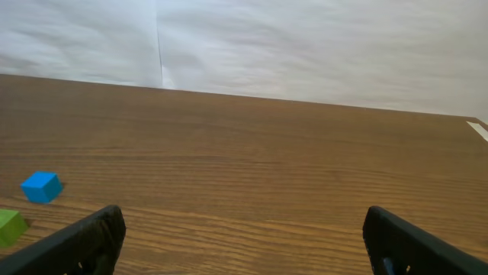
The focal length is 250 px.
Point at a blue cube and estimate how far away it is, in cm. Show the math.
Location: (40, 187)
Edges: (33, 173), (51, 200)
Apparent span = √((51 - 33)² + (200 - 173)²) = 32 px
Physical span ≈ 4.1 cm
Distance from the camera = focal length · physical span / apparent span = 250 · 4.1 / 32 = 32.0 cm
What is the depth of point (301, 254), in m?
0.275
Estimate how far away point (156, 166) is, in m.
0.381
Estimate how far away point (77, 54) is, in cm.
60.1
